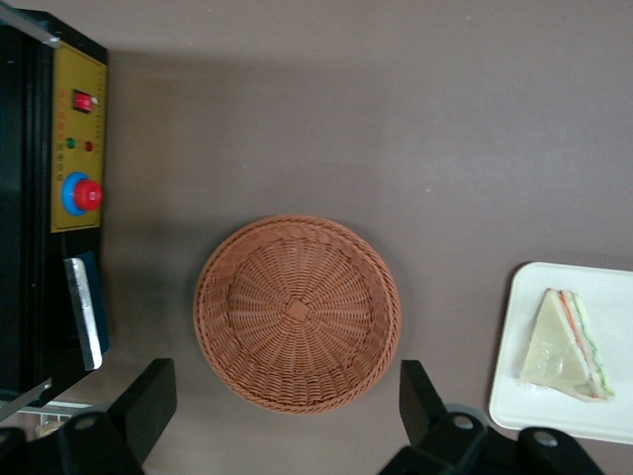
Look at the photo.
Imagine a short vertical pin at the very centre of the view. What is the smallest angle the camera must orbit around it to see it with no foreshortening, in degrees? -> 81°
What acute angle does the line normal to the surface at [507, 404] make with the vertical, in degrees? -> 2°
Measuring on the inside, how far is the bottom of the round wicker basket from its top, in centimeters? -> 4.3 cm
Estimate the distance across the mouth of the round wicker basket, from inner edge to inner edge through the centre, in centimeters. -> 27.3 cm
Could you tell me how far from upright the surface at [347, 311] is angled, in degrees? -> 89°
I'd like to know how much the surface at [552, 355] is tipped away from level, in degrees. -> 5°
